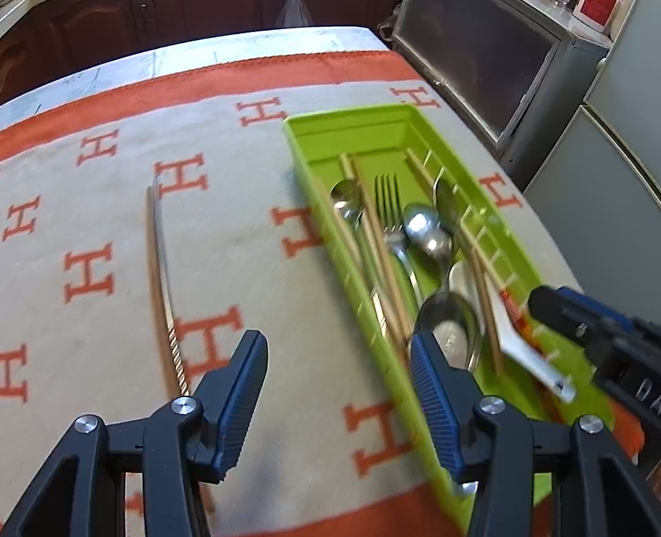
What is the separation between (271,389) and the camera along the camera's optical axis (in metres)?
0.20

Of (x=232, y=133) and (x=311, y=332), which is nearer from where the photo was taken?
(x=311, y=332)

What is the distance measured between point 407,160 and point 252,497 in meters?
0.29

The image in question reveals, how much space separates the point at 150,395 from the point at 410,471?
0.16 meters

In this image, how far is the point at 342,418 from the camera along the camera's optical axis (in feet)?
0.63

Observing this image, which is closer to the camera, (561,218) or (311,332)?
(311,332)

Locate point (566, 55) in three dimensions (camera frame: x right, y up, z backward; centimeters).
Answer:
(42.5, 37.4, -43.2)

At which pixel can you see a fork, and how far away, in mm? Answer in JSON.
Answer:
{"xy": [388, 204], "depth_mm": 258}

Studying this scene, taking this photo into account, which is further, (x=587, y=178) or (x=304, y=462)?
(x=587, y=178)

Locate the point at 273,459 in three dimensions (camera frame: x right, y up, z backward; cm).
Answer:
(-3.3, -10.9, -17.6)

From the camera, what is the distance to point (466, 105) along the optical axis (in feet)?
2.38

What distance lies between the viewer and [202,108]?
1.032 feet

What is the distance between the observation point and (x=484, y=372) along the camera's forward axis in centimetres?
20.6

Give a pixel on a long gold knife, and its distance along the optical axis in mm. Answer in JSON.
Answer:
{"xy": [162, 278], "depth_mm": 222}

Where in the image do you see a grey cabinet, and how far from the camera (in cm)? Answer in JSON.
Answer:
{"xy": [492, 56], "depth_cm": 60.6}

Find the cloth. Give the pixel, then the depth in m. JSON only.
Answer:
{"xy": [65, 227], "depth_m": 0.233}

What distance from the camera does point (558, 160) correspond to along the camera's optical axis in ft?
1.82

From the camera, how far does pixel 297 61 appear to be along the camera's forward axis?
0.37 m

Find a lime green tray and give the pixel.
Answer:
[304,158]

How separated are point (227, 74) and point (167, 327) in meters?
0.30

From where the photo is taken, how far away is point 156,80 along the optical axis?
33.9 centimetres

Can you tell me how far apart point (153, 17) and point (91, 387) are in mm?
939
